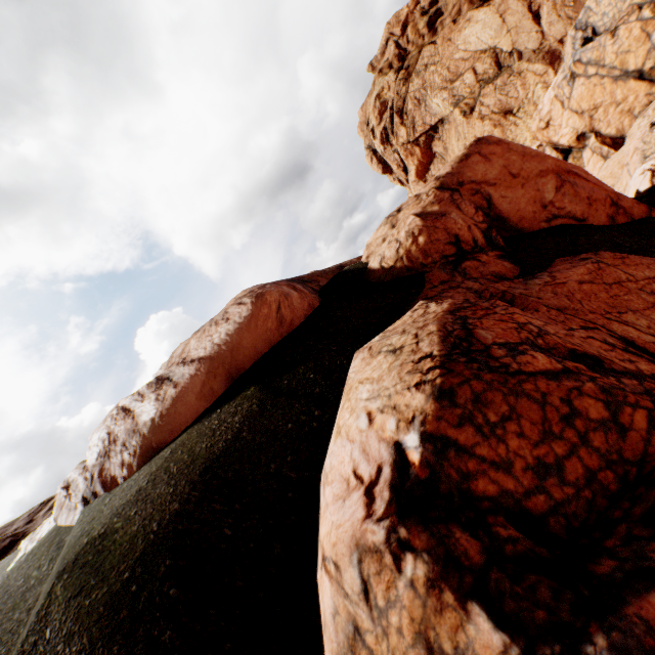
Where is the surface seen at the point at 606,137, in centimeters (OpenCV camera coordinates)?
(1669, -1136, 1959)

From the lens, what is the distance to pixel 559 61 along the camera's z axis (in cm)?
2516

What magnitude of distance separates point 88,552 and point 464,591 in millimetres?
4609

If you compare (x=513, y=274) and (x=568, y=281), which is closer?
(x=568, y=281)

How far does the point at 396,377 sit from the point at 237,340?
4.00 meters

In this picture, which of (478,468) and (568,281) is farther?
(568,281)

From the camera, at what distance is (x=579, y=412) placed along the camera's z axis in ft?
8.51

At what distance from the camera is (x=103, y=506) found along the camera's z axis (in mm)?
5016

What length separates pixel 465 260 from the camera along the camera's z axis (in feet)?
21.2

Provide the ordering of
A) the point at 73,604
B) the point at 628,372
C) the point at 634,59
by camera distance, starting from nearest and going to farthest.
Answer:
the point at 628,372 < the point at 73,604 < the point at 634,59

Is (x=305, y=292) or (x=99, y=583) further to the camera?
(x=305, y=292)

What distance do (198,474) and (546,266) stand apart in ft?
22.4

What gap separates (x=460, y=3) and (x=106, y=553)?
46.5 m

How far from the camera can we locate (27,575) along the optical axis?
16.1ft

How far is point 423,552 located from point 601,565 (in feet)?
3.59

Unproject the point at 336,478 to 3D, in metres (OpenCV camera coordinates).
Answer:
(0.08, 1.46, 3.16)

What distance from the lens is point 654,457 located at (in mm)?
2385

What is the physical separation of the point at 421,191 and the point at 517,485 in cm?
769

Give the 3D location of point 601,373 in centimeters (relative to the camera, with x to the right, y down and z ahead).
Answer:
(244, 41, 291)

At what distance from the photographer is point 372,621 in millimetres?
2297

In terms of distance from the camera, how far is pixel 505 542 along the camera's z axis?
2244 millimetres

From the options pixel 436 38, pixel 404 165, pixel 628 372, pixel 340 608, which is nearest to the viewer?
pixel 340 608

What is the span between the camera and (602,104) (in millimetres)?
19219
